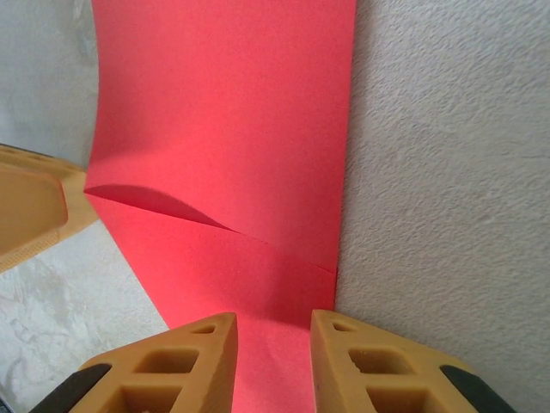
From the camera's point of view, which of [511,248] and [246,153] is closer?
[511,248]

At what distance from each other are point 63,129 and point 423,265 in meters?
0.156

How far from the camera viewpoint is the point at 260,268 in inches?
3.94

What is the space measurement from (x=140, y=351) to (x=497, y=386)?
7.6cm

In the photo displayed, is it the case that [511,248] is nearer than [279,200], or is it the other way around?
[511,248]

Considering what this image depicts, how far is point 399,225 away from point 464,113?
0.086 ft

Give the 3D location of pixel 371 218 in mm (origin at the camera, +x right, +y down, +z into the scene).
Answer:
(23, 3, 78)

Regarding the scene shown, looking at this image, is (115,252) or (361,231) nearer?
(361,231)

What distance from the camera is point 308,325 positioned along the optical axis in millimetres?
95

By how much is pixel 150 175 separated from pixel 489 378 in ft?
0.366

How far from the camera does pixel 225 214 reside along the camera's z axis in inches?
4.10

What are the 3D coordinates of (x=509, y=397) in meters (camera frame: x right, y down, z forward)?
(0.050, 0.041, 0.071)

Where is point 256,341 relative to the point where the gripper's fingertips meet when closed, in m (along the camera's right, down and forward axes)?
(-0.006, 0.010, 0.014)

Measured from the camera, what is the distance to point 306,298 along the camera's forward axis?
93 millimetres

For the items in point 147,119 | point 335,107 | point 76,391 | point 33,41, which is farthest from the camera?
point 33,41

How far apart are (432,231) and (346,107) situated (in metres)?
0.033

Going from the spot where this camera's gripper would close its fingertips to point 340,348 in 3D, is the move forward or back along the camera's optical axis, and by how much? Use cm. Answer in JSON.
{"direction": "back", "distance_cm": 2.4}

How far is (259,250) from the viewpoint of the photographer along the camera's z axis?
0.099 metres

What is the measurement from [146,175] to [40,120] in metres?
0.085

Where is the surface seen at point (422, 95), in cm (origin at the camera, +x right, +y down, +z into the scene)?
(3.0, -2.1, 6.7)

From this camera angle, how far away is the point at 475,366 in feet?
0.239

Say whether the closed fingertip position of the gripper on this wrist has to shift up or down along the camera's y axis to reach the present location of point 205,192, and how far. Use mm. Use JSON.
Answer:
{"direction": "up", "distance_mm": 38}

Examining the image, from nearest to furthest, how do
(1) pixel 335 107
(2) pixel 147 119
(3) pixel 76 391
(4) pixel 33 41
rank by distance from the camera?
(3) pixel 76 391 → (1) pixel 335 107 → (2) pixel 147 119 → (4) pixel 33 41

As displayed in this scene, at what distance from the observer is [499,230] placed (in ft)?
0.211

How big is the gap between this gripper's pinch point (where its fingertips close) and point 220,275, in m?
0.027

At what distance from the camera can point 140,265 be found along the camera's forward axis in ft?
0.439

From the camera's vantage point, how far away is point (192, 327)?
8.1 cm
